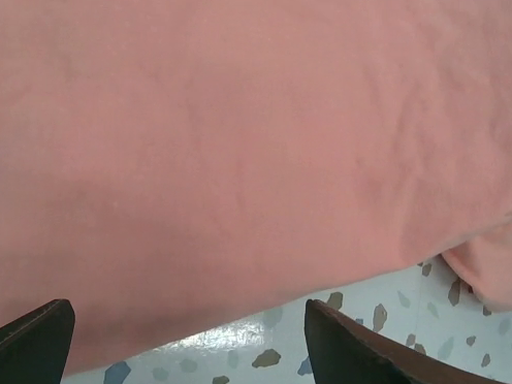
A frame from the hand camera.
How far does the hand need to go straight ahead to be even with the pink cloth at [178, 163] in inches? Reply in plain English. To be level with the pink cloth, the gripper must still advance 3.8 in.
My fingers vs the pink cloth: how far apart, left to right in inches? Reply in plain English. Centering the tool tip on the pink cloth calls for a sideways translation of 0.3 in to the left.
